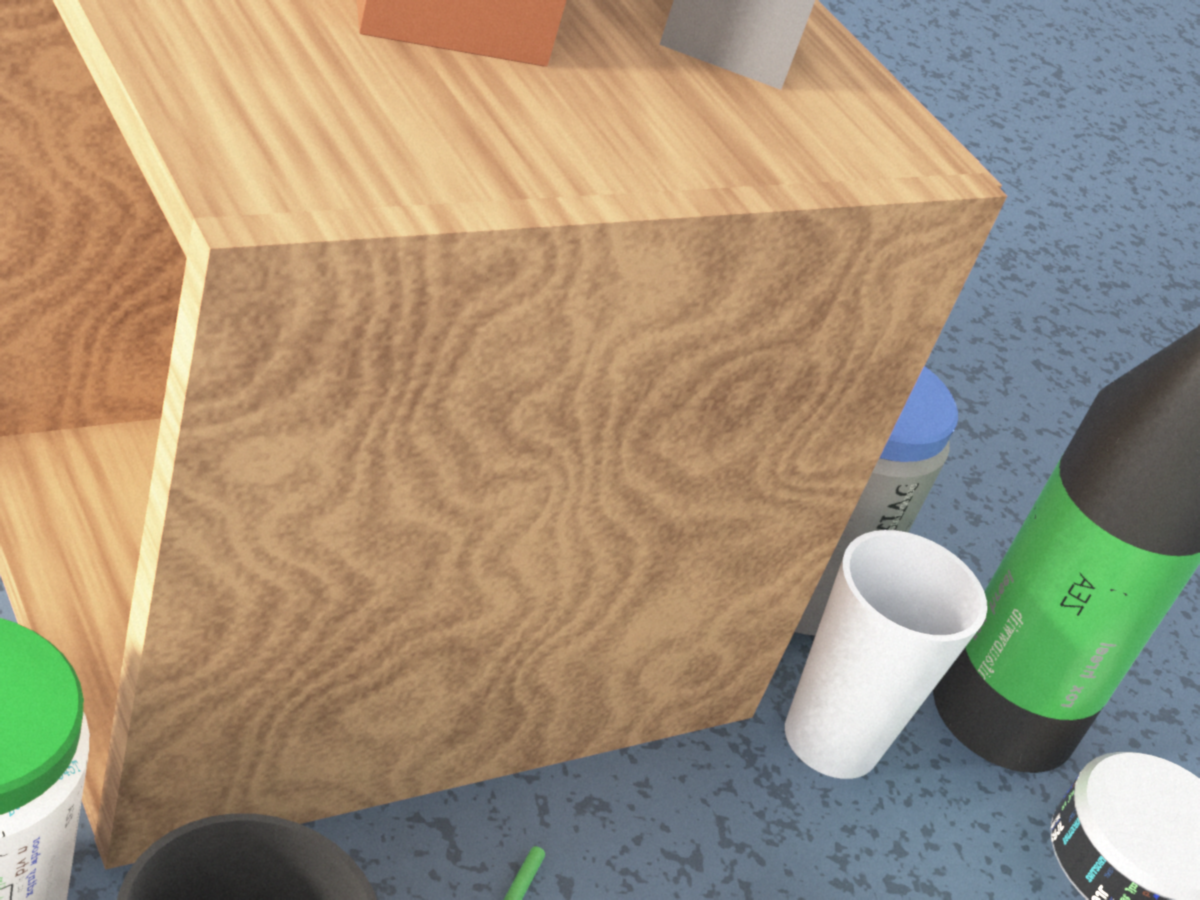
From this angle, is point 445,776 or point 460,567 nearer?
point 460,567

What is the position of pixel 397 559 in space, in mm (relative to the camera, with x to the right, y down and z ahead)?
(-73, 40, 673)

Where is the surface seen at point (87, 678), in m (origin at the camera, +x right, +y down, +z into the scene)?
(-0.213, 0.095, 0.769)

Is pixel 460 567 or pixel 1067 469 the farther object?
pixel 1067 469

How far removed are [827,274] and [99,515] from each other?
364mm

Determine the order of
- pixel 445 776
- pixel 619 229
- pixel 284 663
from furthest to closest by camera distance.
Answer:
pixel 445 776, pixel 284 663, pixel 619 229

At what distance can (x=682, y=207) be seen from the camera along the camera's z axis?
62.3 centimetres

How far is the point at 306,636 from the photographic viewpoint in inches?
26.73

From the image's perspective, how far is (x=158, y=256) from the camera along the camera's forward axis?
83.2 centimetres

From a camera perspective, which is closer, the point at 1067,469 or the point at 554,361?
the point at 554,361

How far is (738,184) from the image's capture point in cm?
64.5

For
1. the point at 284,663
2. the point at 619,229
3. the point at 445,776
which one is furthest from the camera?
the point at 445,776

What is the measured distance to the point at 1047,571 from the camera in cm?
83.6

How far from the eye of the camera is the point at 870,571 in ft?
2.779

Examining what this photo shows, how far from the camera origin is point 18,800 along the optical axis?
57.7cm

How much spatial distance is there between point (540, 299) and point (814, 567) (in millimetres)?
249

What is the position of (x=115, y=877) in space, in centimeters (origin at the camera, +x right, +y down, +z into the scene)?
(-18.8, 16.6, 72.0)

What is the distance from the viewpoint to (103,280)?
0.827 metres

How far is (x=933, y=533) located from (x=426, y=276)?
0.509 meters

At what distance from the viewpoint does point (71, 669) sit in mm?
611

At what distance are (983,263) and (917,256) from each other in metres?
0.587

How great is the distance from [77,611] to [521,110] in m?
0.311

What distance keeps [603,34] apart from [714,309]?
12.3 centimetres
